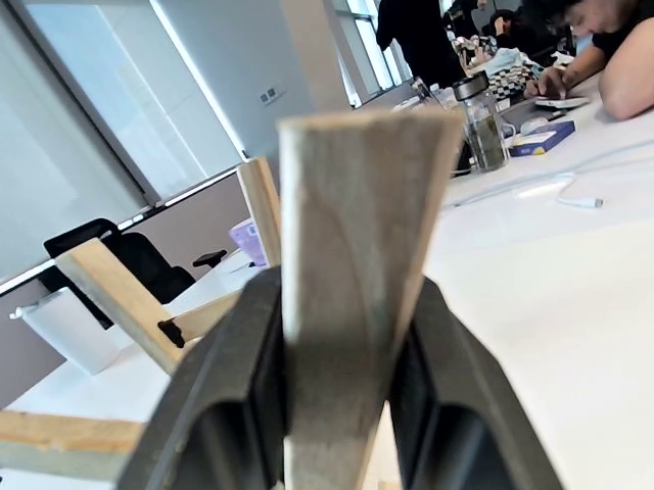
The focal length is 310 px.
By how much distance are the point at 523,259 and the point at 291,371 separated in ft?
1.182

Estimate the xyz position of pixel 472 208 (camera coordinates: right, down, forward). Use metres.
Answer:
(0.231, -0.085, 0.512)

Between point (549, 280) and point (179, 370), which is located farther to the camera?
point (549, 280)

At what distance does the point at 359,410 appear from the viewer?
2.76 inches

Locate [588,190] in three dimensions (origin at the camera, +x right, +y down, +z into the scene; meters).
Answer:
(0.333, -0.091, 0.404)

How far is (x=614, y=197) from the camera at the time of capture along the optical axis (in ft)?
1.203

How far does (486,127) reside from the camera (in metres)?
0.619

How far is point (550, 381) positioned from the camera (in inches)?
8.76

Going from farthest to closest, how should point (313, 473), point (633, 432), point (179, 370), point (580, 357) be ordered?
point (580, 357) → point (633, 432) → point (313, 473) → point (179, 370)

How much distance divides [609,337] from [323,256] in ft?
0.908

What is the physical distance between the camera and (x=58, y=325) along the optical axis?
1.894 ft

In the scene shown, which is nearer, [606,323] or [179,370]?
[179,370]

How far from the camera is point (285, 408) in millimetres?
70

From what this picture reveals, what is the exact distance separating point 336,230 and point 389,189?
0.011 m

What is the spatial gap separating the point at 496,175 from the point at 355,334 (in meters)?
0.625

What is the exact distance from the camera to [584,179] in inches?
16.99

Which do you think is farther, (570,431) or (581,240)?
(581,240)

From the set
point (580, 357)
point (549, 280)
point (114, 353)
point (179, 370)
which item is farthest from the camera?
point (114, 353)

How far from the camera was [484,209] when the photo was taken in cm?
48.9

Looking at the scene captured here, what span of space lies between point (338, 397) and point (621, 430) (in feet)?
0.703

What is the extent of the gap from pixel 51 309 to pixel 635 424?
31.41 inches

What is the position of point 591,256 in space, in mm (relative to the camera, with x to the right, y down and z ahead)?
(254, -3, 304)

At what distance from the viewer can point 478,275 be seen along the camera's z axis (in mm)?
359
